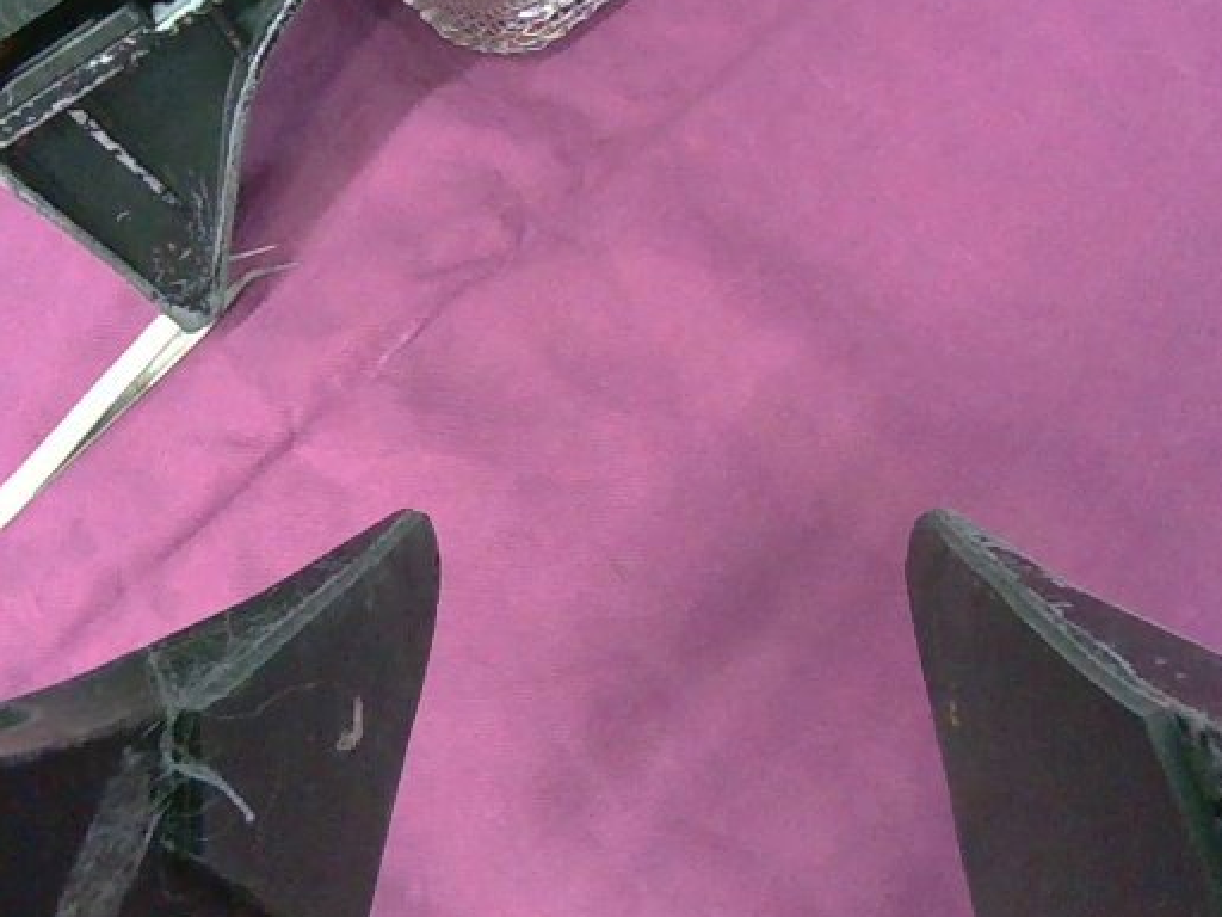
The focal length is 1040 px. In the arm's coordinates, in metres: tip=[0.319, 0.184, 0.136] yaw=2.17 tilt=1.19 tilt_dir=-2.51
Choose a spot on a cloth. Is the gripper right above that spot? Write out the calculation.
Cloth: at (1077, 201)
Going straight down, the gripper lands at: (724, 624)
Gap right in the picture: about 0.104 m
Gap up in the picture: about 0.117 m
Picture right, in the arm's axes = (cos(yaw), sin(yaw)) = (cos(2.17), sin(2.17)) = (-0.564, 0.826)
Picture up, in the arm's axes = (-sin(yaw), cos(yaw)) = (-0.826, -0.564)
Move = gap right * picture right + gap up * picture up = 0.104 * (-0.564, 0.826) + 0.117 * (-0.826, -0.564) = (-0.155, 0.020) m
Target = tip + move = (0.319, 0.184) + (-0.155, 0.020) = (0.164, 0.204) m
Distance to move = sqrt((-0.155)^2 + 0.020^2) = 0.156 m
Lined up (within 0.02 m)? 0.156 >= 0.02, so no
